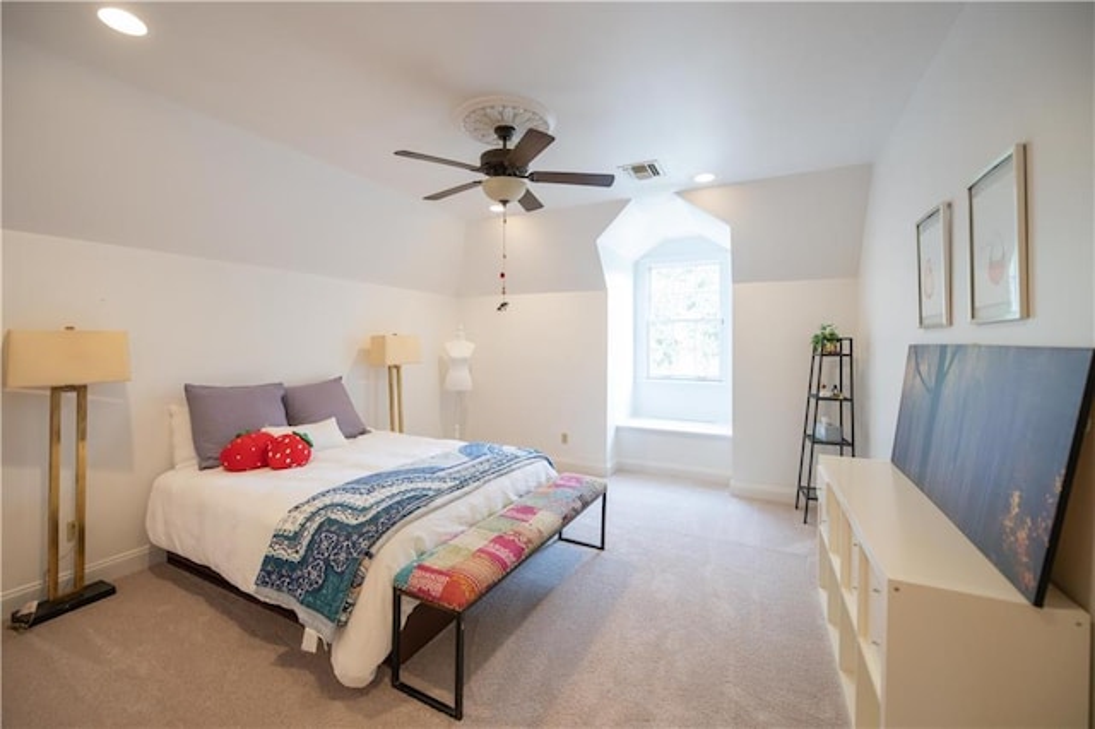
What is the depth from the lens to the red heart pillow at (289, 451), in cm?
278.1
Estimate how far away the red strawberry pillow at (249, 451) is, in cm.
273.8
